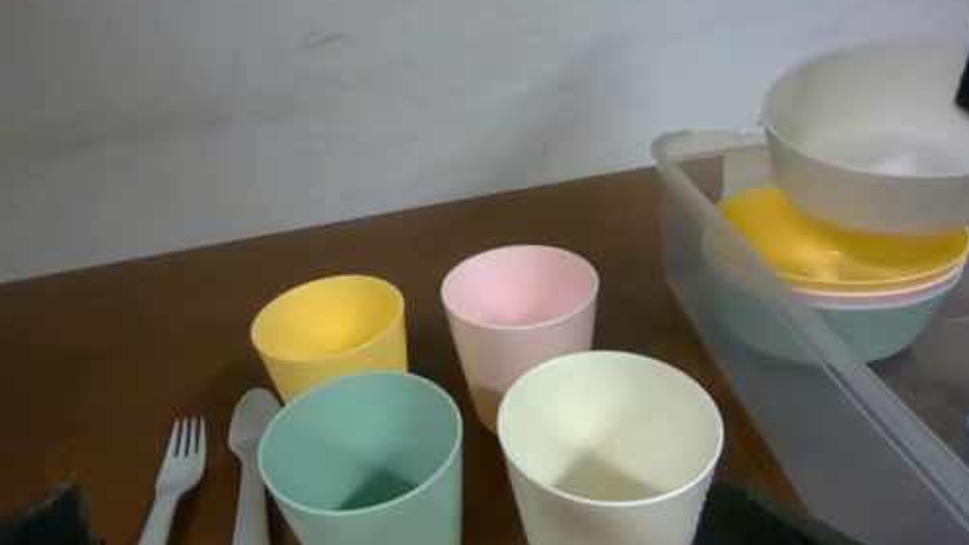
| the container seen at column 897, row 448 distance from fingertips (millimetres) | 178 |
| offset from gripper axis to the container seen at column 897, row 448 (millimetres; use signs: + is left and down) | [-150, 54] |
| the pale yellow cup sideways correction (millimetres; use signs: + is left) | 43 |
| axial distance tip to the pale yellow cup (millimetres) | 236 |
